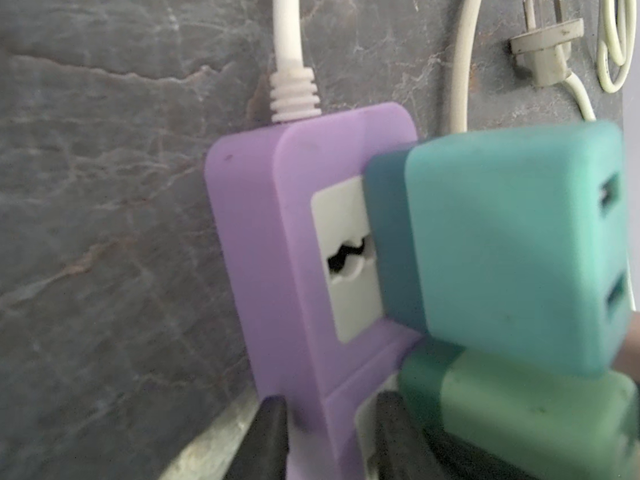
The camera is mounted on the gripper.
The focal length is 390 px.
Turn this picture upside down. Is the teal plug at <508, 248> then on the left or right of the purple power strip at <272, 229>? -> left
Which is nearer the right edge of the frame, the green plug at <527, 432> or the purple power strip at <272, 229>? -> the green plug
